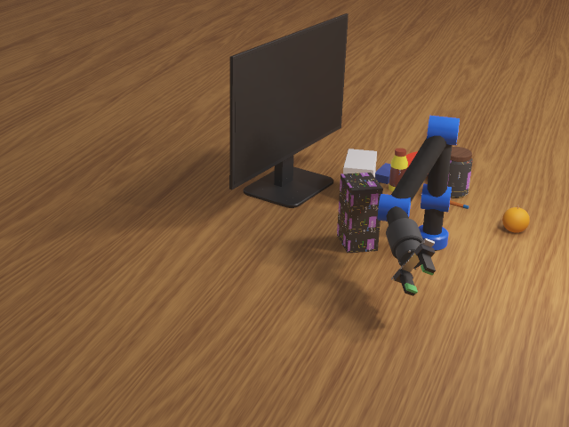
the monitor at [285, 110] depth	2.25 m
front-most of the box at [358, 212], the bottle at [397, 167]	The box
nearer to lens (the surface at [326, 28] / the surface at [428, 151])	The surface at [428, 151]
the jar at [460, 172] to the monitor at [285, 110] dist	0.48 m
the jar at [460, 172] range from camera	2.31 m
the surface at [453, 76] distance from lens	3.34 m
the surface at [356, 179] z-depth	2.04 m
